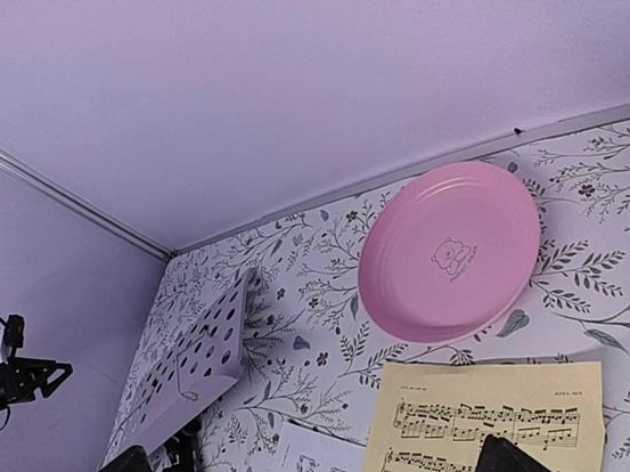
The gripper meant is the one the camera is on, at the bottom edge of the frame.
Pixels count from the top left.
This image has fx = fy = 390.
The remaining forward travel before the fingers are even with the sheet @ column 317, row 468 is 7.2 in.
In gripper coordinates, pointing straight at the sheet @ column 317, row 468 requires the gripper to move down.
